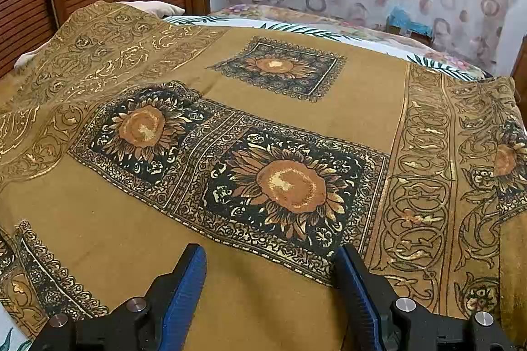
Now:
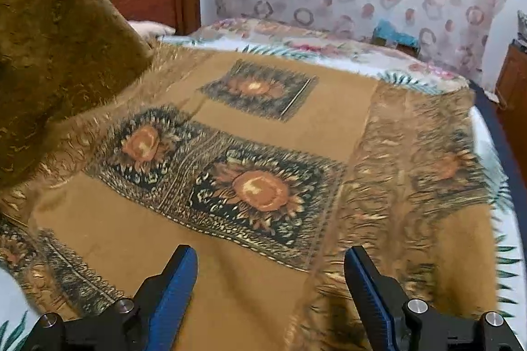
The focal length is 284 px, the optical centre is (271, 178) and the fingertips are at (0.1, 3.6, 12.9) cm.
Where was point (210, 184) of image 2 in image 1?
[228, 179]
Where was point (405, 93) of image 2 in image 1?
[441, 78]
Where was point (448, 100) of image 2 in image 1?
[488, 87]
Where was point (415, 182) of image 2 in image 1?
[470, 177]
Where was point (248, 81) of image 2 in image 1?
[268, 59]
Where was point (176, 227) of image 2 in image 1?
[186, 233]
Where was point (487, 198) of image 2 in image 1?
out of view
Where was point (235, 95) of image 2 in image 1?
[254, 72]
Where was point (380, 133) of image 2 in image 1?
[422, 119]
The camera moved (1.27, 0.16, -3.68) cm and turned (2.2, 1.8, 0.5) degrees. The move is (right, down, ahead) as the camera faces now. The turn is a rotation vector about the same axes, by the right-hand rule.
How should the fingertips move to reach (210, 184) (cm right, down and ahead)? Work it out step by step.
Same point in image 1: (228, 179)
Lens distortion: small
Without the rotation = (228, 179) rotated by (-2.2, -1.8, -0.5) degrees = (219, 190)
Parallax in x = 219 - 210 = 9 px, too small to triangulate
Depth by eye ≈ 18.3 cm
Right of the camera ≈ -4.1 cm
Down from the camera ≈ 0.4 cm
Offset = (right, down, depth) - fingertips = (-4.1, 0.4, 18.3) - (0.1, 3.6, 12.9) = (-4.2, -3.2, 5.4) cm
Between the fingers? no
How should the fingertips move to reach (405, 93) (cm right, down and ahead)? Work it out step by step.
Same point in image 1: (441, 78)
Lens distortion: too large to triangulate
Depth by eye ≈ 27.8 cm
Right of the camera ≈ 14.8 cm
Down from the camera ≈ -9.4 cm
Offset = (right, down, depth) - fingertips = (14.8, -9.4, 27.8) - (0.1, 3.6, 12.9) = (14.7, -13.0, 14.9) cm
Between the fingers? no
